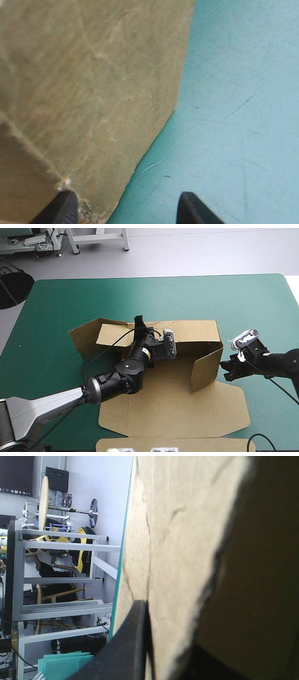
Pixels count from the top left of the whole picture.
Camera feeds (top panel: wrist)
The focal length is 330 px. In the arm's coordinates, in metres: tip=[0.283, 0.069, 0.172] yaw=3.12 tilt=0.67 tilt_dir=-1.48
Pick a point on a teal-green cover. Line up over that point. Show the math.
Teal-green cover: at (256, 104)
Where the gripper would land: (137, 221)
Offset right in the picture ≈ 0.084 m
Offset up in the picture ≈ 0.081 m
Picture right, in the arm's axes = (cos(yaw), sin(yaw)) = (cos(3.12), sin(3.12)) = (-1.000, 0.022)
Picture up, in the arm's axes = (-sin(yaw), cos(yaw)) = (-0.022, -1.000)
Move = offset right * picture right + offset up * picture up = 0.084 * (-1.000, 0.022) + 0.081 * (-0.022, -1.000) = (-0.086, -0.079) m
New position = tip + move = (0.283, 0.069) + (-0.086, -0.079) = (0.197, -0.010) m
Distance to move = sqrt((-0.086)^2 + (-0.079)^2) = 0.117 m
Already lined up (within 0.02 m)? 0.117 >= 0.02, so no
